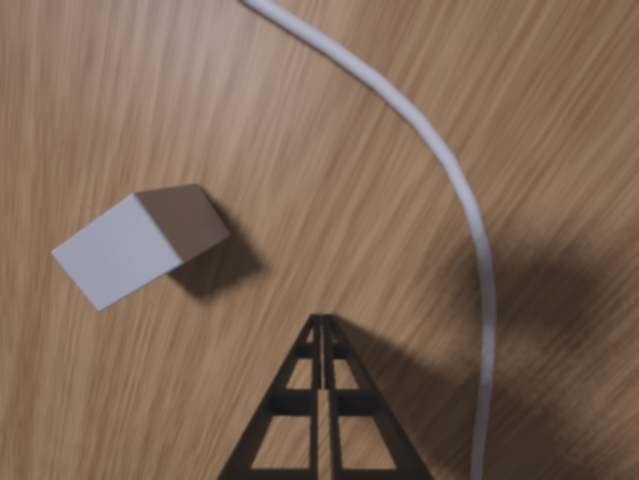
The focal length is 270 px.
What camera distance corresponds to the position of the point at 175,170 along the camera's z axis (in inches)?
4.09

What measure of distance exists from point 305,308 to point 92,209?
9.8cm

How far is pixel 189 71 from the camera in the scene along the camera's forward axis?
0.305 feet

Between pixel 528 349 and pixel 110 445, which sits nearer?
pixel 528 349

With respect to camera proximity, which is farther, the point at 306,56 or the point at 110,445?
the point at 110,445

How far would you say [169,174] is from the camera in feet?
0.343

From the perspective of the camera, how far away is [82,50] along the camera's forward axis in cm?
9.6

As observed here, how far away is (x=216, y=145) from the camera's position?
3.90 inches

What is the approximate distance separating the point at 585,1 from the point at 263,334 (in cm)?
15.2

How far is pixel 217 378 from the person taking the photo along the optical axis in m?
0.131

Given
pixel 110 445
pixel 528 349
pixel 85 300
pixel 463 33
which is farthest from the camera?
pixel 110 445

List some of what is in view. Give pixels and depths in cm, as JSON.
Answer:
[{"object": "block", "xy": [140, 241], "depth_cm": 7.8}]

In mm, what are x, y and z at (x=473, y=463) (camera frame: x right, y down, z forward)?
(69, 99, 121)

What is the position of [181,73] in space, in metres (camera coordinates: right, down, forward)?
(-0.048, -0.058, 0.093)

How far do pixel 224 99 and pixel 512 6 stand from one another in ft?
0.300

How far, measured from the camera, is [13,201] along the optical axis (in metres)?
0.117

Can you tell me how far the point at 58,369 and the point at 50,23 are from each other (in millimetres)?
159

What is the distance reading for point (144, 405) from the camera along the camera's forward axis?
0.469 feet
